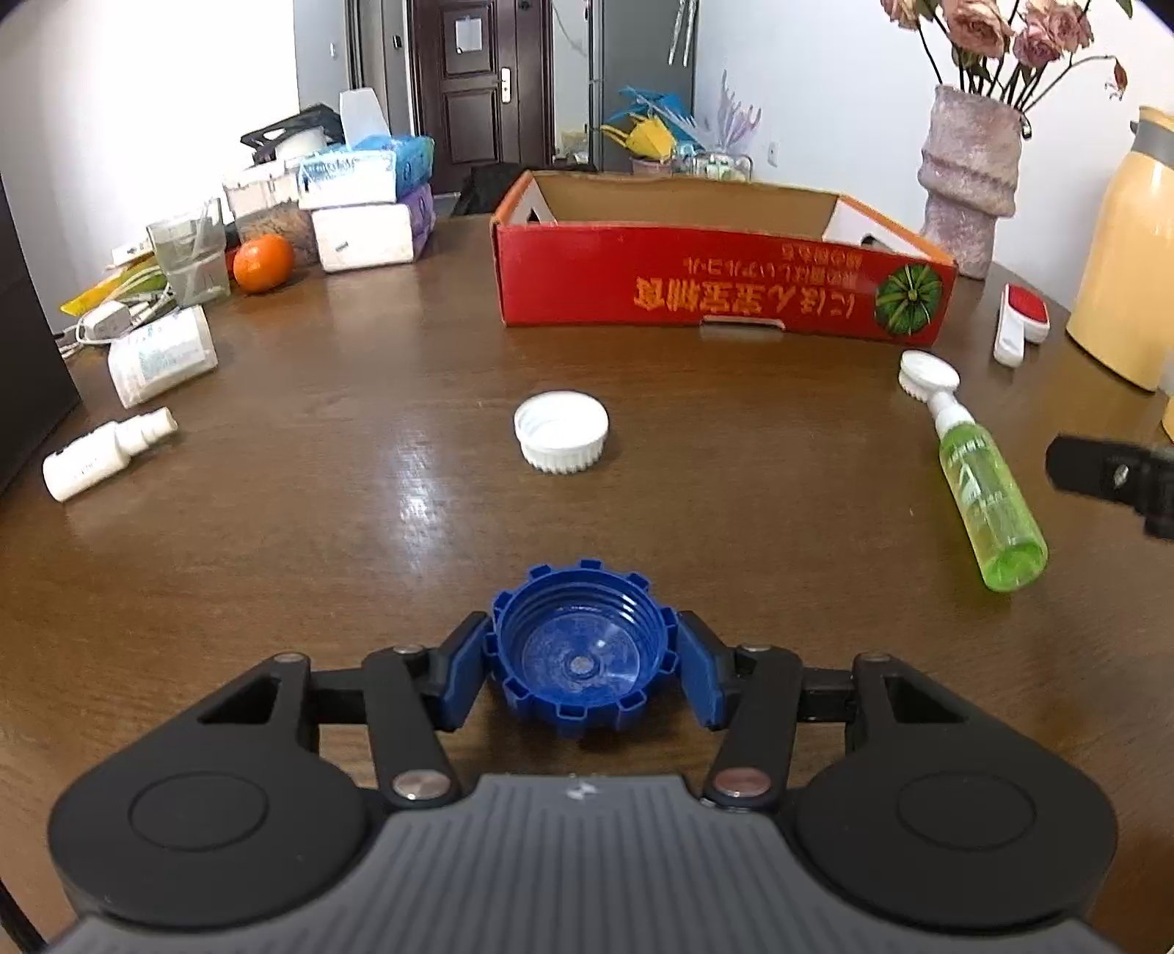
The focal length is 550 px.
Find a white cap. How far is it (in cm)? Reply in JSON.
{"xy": [560, 428], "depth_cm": 23.7}
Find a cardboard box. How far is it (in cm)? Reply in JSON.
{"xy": [585, 249], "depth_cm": 31.1}
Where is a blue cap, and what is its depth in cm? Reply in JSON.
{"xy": [580, 643], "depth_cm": 15.0}
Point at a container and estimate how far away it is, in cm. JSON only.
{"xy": [189, 243], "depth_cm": 39.8}
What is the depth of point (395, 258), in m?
0.467
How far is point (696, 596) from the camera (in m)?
0.188
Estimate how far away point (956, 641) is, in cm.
16.5
